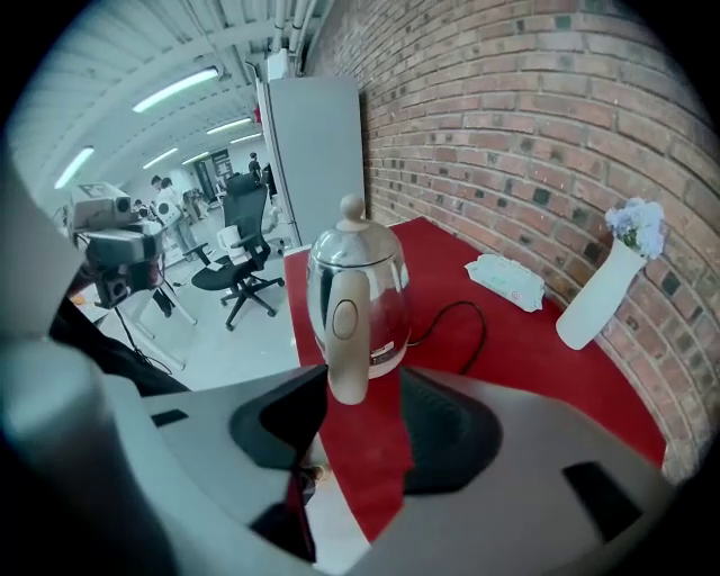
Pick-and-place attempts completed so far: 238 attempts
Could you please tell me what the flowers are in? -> A white vase
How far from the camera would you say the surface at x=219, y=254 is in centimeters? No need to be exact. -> 226 centimeters
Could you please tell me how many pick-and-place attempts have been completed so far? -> 238 attempts
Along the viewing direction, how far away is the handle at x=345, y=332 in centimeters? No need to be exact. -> 11 centimeters
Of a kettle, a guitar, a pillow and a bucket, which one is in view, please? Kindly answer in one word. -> Kettle
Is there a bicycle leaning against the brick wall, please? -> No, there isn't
